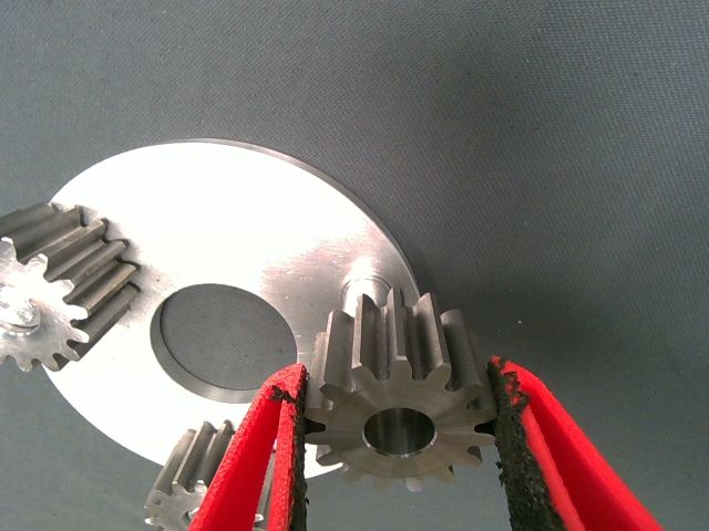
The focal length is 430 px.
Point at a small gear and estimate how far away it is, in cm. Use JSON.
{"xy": [68, 288], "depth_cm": 10.6}
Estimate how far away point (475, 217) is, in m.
0.129
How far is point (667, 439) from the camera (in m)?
0.167
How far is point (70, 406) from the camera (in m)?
0.164
